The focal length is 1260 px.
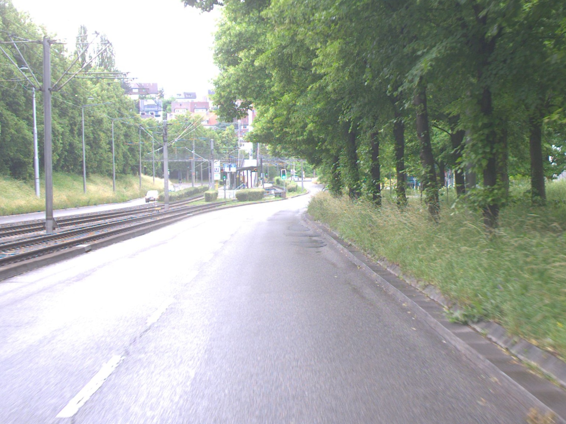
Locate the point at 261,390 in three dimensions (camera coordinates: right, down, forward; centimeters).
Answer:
(-16, 135, 957)

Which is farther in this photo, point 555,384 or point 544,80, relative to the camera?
point 544,80

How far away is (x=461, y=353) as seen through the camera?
11.6 metres

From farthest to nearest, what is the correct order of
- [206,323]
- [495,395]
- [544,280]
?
1. [206,323]
2. [544,280]
3. [495,395]

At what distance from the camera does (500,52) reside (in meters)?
19.0

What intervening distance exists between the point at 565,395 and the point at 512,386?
78 centimetres

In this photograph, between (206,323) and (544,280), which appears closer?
(544,280)

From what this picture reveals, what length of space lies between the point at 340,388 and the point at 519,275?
4.64 meters

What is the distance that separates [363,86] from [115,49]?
52.2ft

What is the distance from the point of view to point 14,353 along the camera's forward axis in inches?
451

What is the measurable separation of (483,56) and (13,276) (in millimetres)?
8586

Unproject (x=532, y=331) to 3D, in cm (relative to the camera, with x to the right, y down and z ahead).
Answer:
(216, 103, 1094)

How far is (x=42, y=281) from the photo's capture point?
67.0ft

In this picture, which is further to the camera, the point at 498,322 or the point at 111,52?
the point at 111,52

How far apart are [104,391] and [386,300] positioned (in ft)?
27.4

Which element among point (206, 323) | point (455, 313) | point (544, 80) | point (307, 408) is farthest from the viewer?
point (544, 80)

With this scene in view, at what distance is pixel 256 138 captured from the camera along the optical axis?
211 ft

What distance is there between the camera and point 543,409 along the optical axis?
329 inches

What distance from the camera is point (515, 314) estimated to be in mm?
11564

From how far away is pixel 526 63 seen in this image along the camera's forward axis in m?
18.1

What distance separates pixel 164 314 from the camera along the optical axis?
15.1 meters

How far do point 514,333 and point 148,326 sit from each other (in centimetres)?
426

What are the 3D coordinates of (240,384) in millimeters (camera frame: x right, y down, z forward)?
(-329, 1326, 9743)
